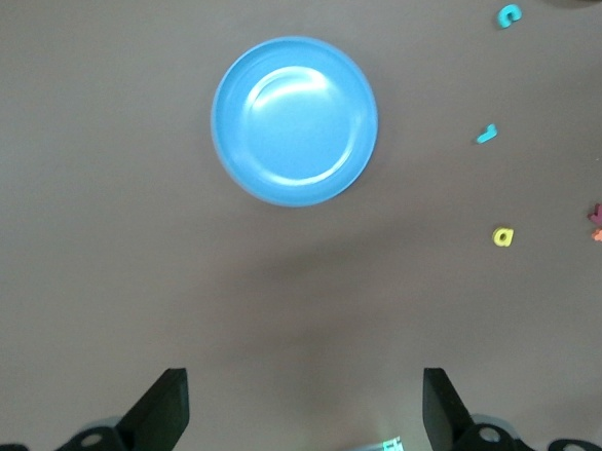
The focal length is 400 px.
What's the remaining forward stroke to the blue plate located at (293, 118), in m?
0.343 m.
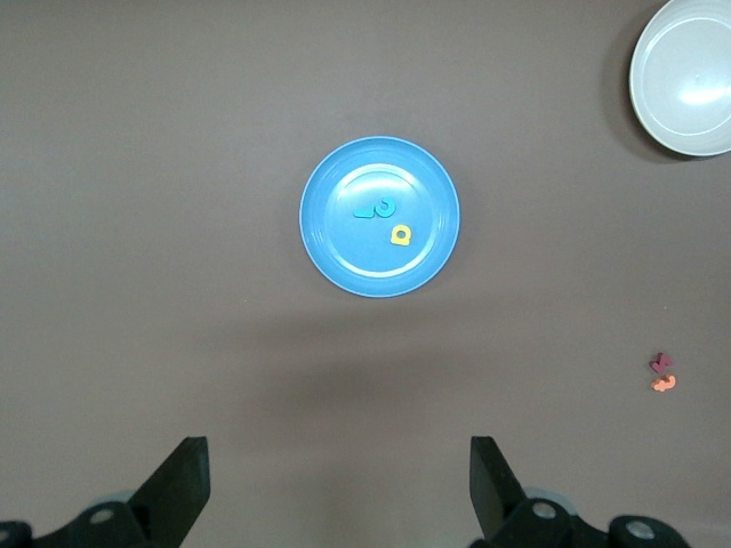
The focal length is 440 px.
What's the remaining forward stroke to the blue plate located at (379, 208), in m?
0.406 m.
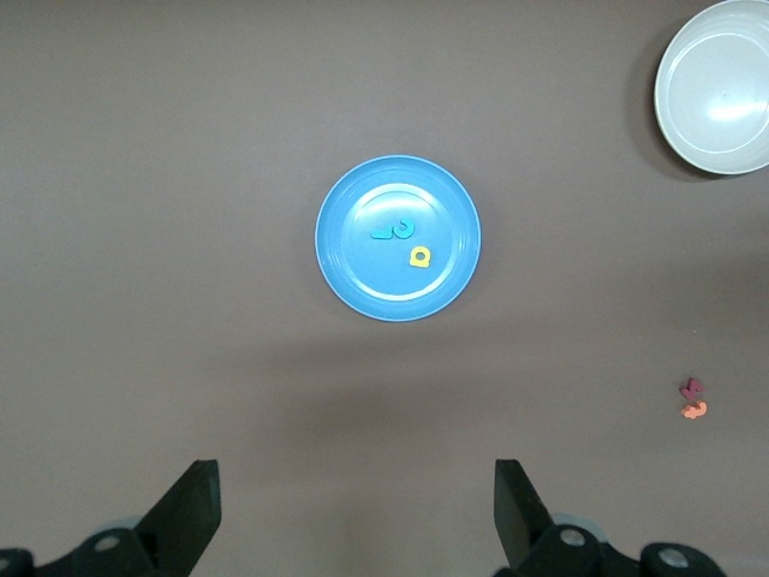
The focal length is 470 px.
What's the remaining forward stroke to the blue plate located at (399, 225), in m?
0.417 m.
